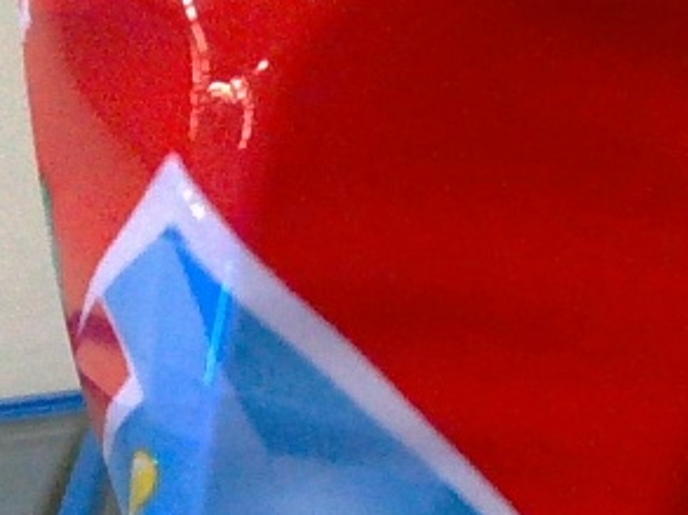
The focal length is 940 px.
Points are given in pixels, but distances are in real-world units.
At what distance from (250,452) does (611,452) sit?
24 mm

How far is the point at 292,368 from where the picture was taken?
0.062m

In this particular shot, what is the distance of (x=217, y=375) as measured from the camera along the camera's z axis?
0.205ft

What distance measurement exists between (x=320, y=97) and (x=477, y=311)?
0.055 feet

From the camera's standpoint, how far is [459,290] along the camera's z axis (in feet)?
0.198

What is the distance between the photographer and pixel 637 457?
6.0 centimetres

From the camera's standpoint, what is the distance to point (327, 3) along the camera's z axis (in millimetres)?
60

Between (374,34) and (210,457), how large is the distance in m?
0.029

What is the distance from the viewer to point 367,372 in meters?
0.061

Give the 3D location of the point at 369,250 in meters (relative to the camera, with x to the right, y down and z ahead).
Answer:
(0.002, 0.000, 0.061)

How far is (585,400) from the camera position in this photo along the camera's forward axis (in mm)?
61

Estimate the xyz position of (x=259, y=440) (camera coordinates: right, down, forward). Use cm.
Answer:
(-0.6, 1.2, 6.2)

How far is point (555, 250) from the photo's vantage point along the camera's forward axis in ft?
0.198

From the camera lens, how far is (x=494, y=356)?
0.061 metres

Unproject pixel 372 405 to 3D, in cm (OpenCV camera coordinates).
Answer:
(0.2, 1.0, 6.2)
